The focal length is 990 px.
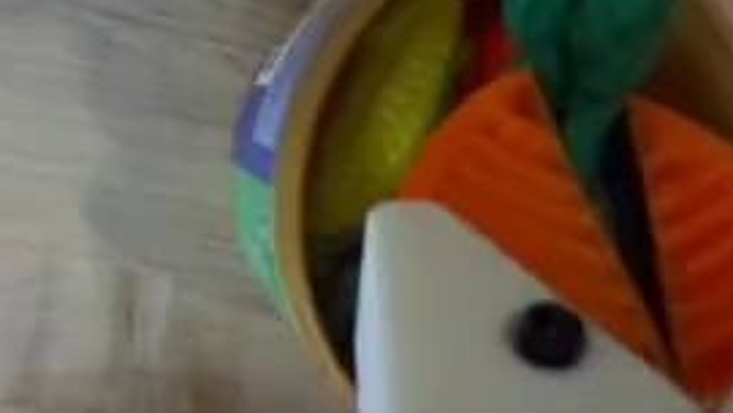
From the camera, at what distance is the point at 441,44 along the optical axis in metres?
0.269

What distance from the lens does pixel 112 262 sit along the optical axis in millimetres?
301

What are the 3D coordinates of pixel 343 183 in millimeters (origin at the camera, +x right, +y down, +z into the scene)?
(-6, -6, 255)

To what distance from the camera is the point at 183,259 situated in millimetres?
309

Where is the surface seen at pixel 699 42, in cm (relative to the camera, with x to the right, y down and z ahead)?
(8.9, -4.4, 26.7)

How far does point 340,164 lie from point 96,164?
8.6 centimetres

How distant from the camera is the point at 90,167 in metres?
0.297

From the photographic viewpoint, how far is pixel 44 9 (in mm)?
290

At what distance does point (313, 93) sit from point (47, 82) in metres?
0.105

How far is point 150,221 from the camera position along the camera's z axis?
0.305 meters

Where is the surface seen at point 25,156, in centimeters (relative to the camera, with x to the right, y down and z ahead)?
(-10.1, -1.5, 29.0)

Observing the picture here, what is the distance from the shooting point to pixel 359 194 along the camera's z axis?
25.5 cm

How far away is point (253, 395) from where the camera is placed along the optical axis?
32.0 cm

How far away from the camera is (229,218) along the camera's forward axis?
31.4 centimetres
